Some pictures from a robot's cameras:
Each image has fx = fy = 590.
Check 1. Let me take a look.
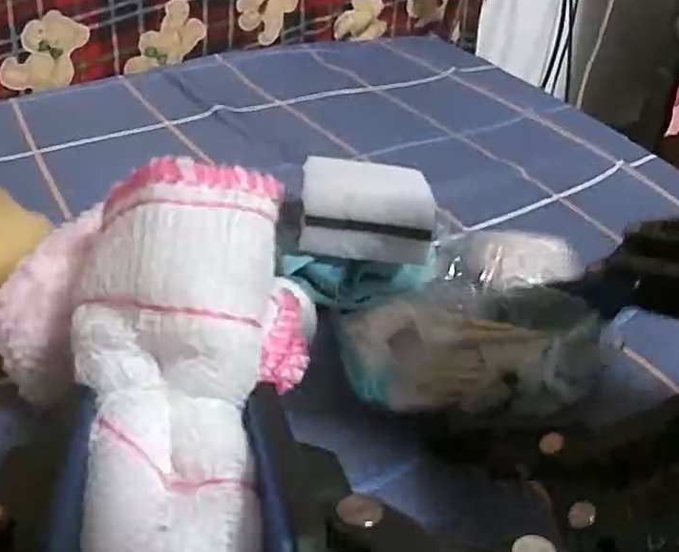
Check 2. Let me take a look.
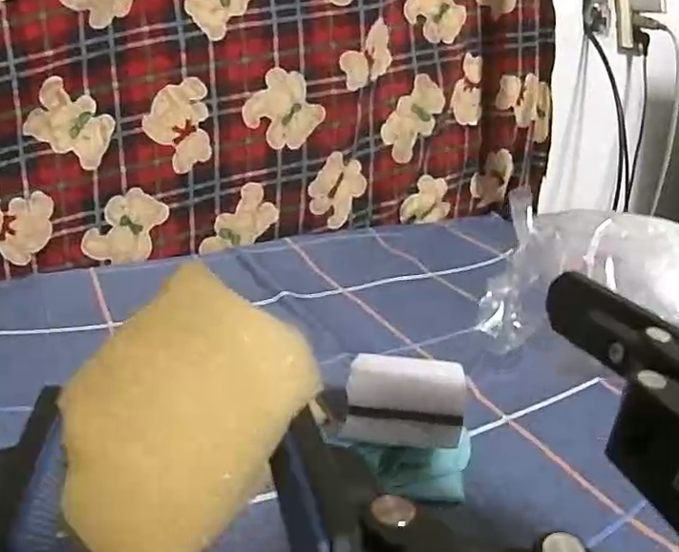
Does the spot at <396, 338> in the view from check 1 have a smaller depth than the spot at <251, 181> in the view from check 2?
Yes
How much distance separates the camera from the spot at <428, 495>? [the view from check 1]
17.7cm
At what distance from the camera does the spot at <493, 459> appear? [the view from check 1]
16.8cm
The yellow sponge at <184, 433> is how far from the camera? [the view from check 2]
10.0cm
